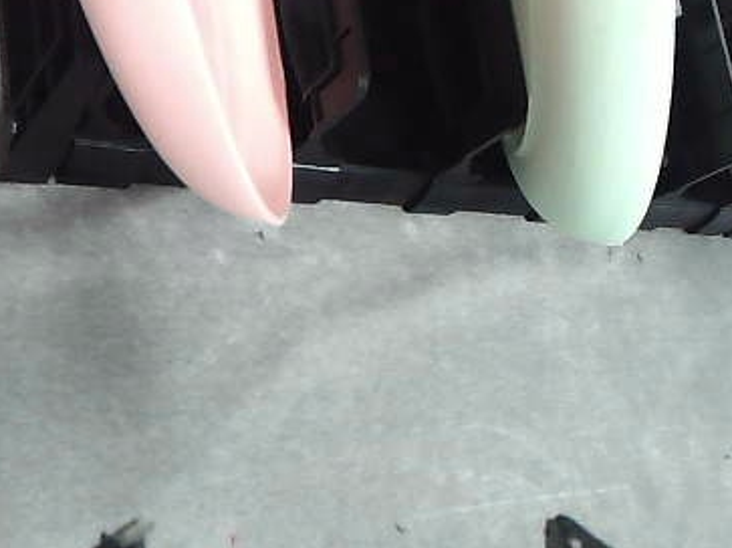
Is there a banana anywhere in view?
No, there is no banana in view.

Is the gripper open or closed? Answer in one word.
Open

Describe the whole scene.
A pale pink dish-like object and a pale green one stand on edge in a black rack-like structure at the top of the view. In front of them is a plain grey surface with a few faint marks. Two dark tips, likely the gripper's fingers, poke in at the bottom edge.

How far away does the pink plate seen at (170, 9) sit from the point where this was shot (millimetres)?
179

